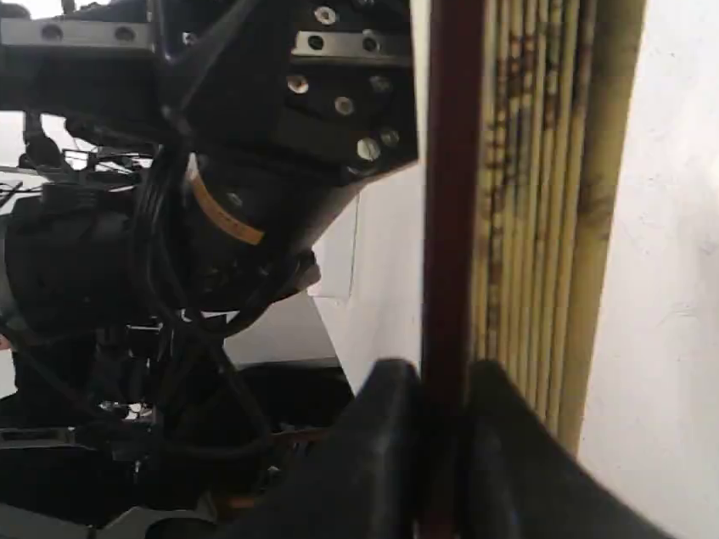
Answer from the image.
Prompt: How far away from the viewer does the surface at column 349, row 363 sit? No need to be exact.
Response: 77 centimeters

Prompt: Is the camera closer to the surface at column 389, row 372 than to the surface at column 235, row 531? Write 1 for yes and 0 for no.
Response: 0

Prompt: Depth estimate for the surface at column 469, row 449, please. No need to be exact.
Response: 10 centimeters

